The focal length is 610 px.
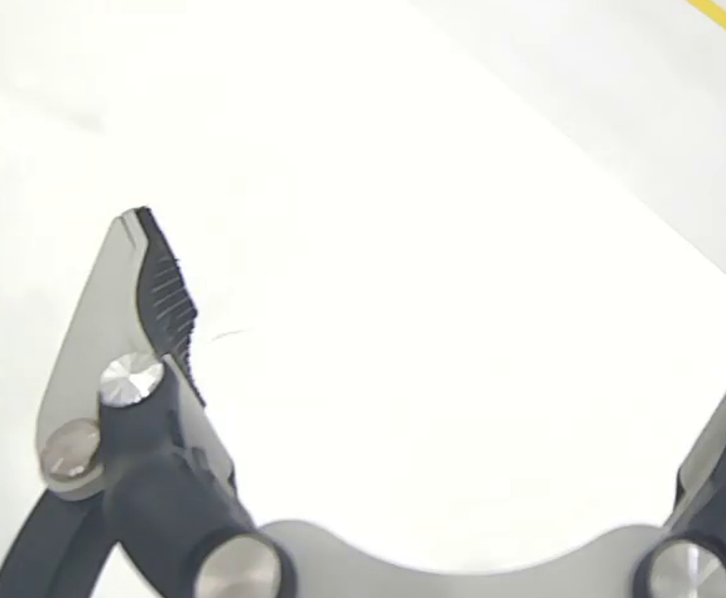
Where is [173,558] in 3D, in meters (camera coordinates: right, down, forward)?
(-0.021, 0.028, 0.077)

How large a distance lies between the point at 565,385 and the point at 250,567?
1.166ft

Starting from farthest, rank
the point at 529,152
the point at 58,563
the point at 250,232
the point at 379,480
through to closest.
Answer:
1. the point at 529,152
2. the point at 250,232
3. the point at 379,480
4. the point at 58,563

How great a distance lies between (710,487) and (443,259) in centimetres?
35.3

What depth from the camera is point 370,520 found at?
1.175 feet

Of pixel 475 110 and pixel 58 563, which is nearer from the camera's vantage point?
pixel 58 563

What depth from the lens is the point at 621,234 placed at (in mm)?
445

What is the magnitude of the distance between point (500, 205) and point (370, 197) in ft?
0.32

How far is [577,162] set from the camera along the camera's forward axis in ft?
1.52

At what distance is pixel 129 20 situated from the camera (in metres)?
0.46

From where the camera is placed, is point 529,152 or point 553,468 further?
point 529,152

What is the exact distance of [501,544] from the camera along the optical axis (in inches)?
14.15

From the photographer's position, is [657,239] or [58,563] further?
[657,239]

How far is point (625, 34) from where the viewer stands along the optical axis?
4.959 ft

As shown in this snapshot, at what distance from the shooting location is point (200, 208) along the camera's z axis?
16.25 inches

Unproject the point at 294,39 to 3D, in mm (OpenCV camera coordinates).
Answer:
(-63, -206, 474)

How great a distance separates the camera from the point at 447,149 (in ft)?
1.49

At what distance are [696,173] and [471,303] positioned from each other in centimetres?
119.9

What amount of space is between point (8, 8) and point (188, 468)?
1.631 ft

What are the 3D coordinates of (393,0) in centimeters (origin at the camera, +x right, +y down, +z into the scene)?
(1.5, -26.2, 50.5)

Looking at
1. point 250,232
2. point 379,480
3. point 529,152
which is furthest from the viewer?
point 529,152

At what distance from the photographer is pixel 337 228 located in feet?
1.37

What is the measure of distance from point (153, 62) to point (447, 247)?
0.25 meters
